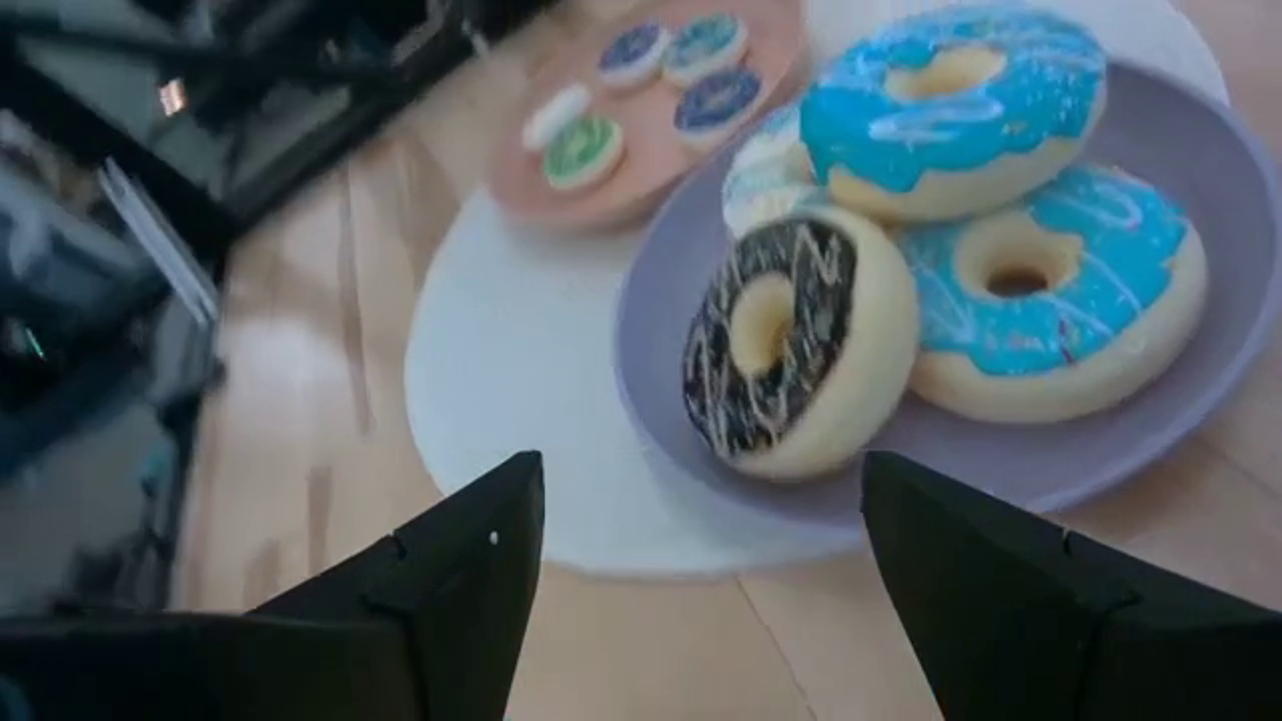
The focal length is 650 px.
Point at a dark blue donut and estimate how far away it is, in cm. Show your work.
Pixel: (724, 93)
Endpoints: (673, 121), (759, 78)
Size in the image = √((759 − 673)² + (121 − 78)²) = 96 px
Real size ≈ 4.5 cm
Depth = focal length × real size ÷ size in the image = 650 × 4.5 ÷ 96 = 30.5 cm
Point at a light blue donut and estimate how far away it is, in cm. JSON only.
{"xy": [878, 137], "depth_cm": 18.0}
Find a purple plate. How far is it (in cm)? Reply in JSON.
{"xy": [1172, 137], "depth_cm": 19.1}
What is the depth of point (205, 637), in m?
0.04
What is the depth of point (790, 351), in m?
0.17
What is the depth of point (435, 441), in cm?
30.3
